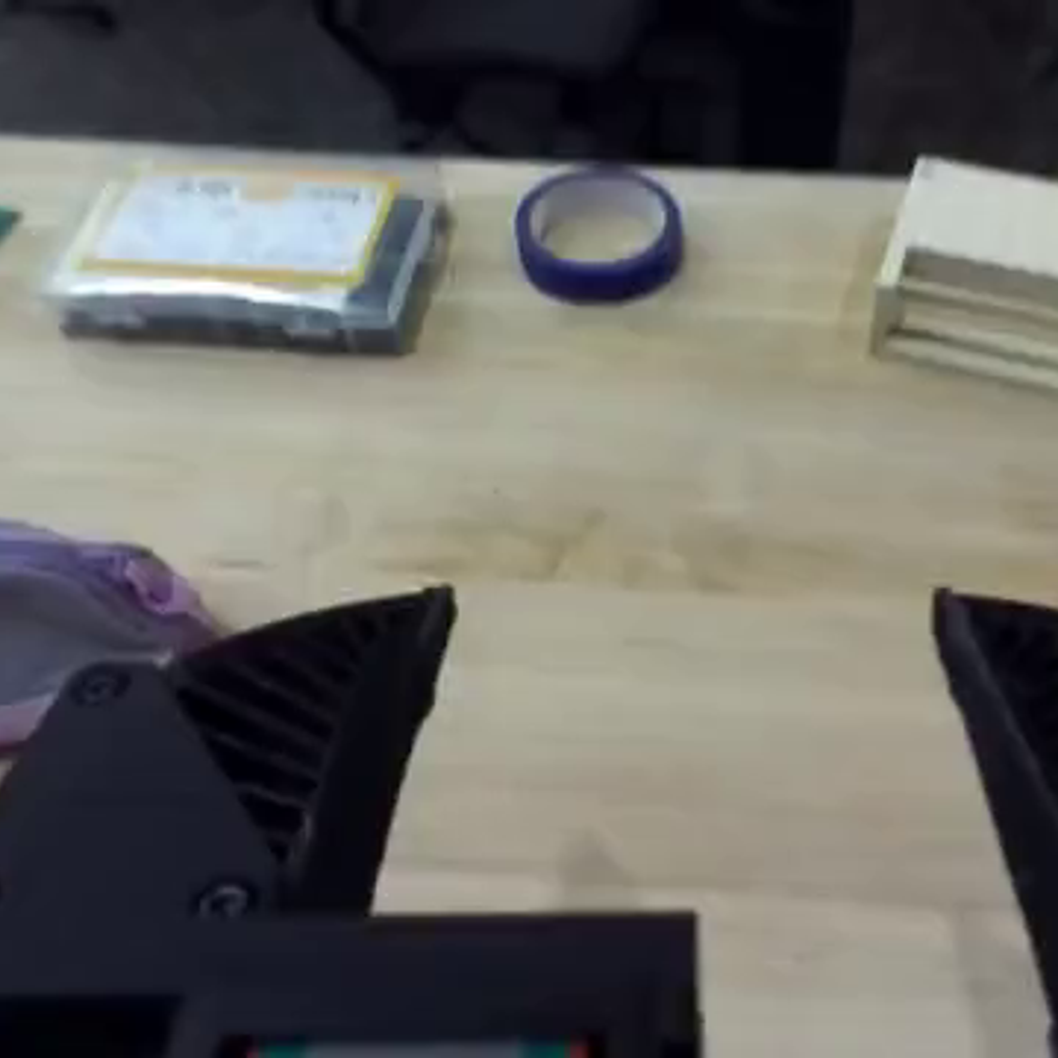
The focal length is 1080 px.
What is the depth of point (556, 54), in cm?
153.7
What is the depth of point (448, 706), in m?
0.464
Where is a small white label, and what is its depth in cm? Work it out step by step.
Position in the image: (280, 224)
Edges: (106, 217), (373, 230)
Apparent size = sqrt((373 - 106)^2 + (230 - 217)^2) = 267 px
Real size: about 15.0 cm
Distance = focal length * real size / apparent size = 1080 * 15.0 / 267 = 60.7 cm
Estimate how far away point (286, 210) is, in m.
0.601
